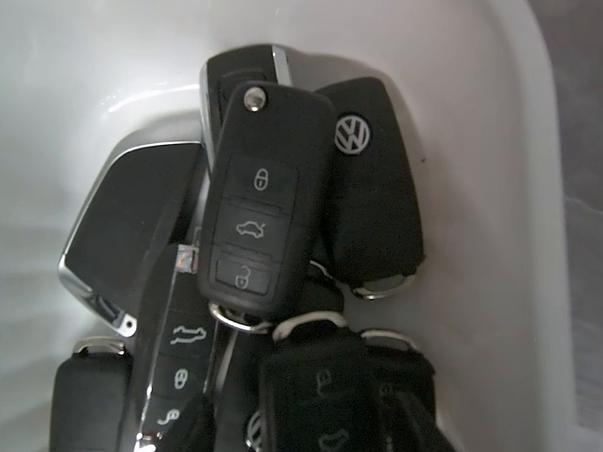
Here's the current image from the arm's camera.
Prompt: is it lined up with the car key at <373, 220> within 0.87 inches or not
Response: No.

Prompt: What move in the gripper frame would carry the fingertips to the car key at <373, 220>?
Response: Right 1.0 inches, then up 1.4 inches, then forward 1.4 inches.

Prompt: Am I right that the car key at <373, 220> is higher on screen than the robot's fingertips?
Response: Yes.

